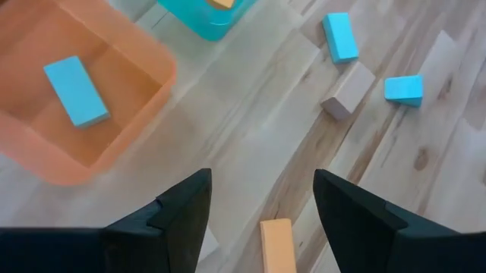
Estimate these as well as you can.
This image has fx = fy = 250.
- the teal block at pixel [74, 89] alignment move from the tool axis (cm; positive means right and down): (-16.3, -2.2)
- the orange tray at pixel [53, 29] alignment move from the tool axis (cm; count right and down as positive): (-19.6, -7.4)
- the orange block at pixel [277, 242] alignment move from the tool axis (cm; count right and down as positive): (2.2, 12.6)
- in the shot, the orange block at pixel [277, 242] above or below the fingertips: below
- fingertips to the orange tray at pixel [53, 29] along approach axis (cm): 16.0
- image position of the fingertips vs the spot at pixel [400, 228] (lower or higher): higher
